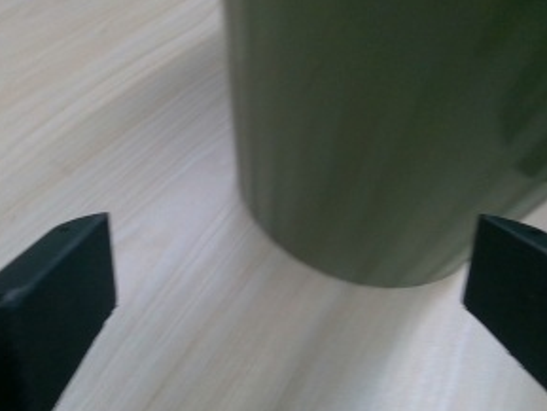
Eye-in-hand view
Prompt: I'd like the distance from the camera to the bin wall at pixel column 421, row 120.
Response: In this image, the depth of the bin wall at pixel column 421, row 120 is roughly 127 millimetres.

Prompt: depth from camera for the surface at column 50, row 300
Response: From the viewpoint of this photo, the surface at column 50, row 300 is 68 millimetres away.

Prompt: Depth estimate for the surface at column 500, row 188, please.
Response: The depth of the surface at column 500, row 188 is 150 millimetres.

Prompt: Could you work out the distance between the bin wall at pixel column 421, row 120 and the surface at column 67, row 156?
Response: Between the bin wall at pixel column 421, row 120 and the surface at column 67, row 156, the distance is 218 millimetres.

Prompt: Is the surface at column 375, row 194 more remote from the camera than the surface at column 517, row 14? (yes/no)
Response: yes

Prompt: What's the range from the camera to the surface at column 67, row 156?
Response: From the viewpoint of this photo, the surface at column 67, row 156 is 255 millimetres away.

Prompt: At what distance from the camera does the surface at column 84, row 245 appear?
Response: The range from the camera to the surface at column 84, row 245 is 81 millimetres.

